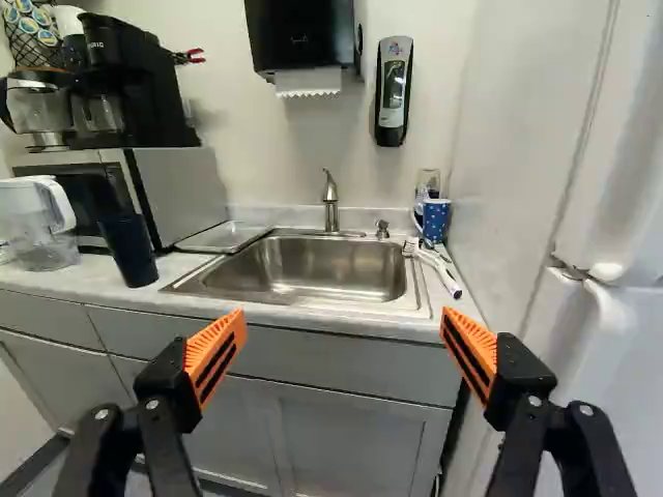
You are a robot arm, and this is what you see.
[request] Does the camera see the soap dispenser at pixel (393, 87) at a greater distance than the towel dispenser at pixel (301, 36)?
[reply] Yes.
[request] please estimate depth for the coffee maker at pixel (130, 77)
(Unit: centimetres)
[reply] 70.1 centimetres.
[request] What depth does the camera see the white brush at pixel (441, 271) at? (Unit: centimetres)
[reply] 60.6 centimetres.
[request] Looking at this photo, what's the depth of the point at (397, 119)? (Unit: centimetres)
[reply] 78.1 centimetres.
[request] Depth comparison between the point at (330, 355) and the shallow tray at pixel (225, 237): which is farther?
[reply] The shallow tray at pixel (225, 237).
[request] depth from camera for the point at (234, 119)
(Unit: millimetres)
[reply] 972 millimetres.
